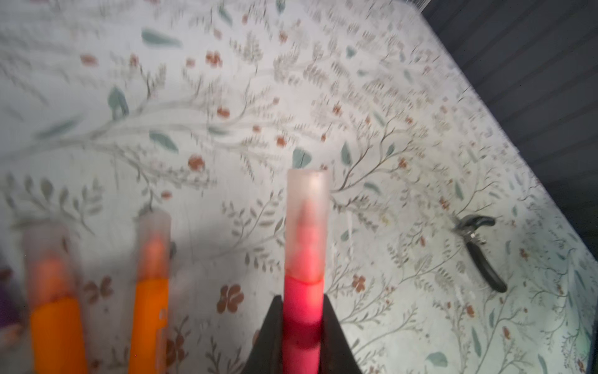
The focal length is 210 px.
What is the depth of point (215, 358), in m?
0.120
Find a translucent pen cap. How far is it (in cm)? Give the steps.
Location: (152, 231)
Endpoints: (153, 278), (154, 210)
Size in pixels = sqrt((154 - 153)^2 + (278 - 210)^2) = 68 px
Actual size ≈ 4.1 cm
Depth = focal length * actual size / size in pixels = 210 * 4.1 / 68 = 12.7 cm
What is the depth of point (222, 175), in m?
0.163
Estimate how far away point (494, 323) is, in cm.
22.7
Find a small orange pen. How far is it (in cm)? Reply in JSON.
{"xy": [150, 313], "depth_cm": 10.6}
